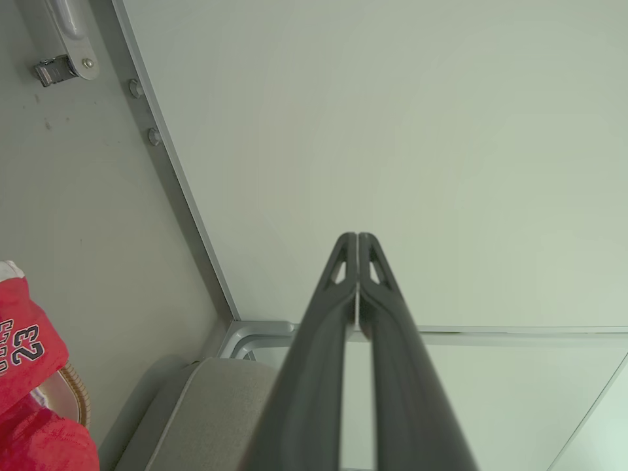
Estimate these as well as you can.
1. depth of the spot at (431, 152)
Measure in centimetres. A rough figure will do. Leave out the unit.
58
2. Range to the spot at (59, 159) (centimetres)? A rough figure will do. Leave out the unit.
53
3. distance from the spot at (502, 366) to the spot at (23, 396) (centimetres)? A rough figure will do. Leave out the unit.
104
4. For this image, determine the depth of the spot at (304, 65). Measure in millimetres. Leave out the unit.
539
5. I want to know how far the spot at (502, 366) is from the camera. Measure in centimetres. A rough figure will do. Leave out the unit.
89
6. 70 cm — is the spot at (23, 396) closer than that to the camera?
Yes.
